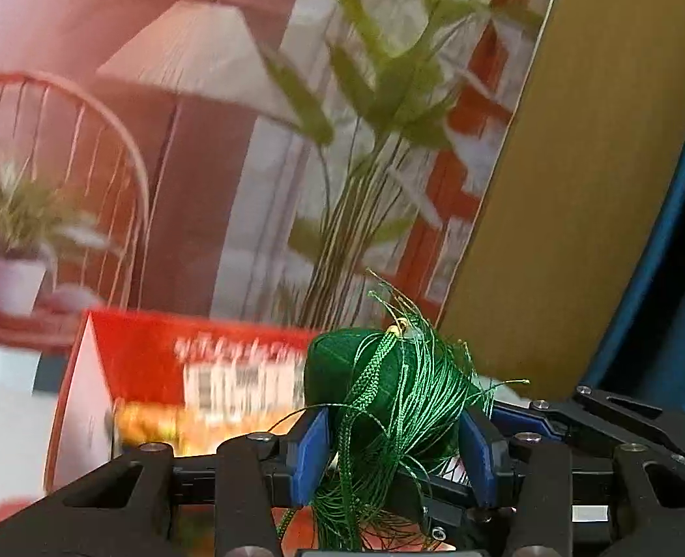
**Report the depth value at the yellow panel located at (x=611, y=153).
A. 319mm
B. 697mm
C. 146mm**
B

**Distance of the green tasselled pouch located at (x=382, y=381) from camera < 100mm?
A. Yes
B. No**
B

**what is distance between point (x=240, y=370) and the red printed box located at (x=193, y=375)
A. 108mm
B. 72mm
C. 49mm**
C

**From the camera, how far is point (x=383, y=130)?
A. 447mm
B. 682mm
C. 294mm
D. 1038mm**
B

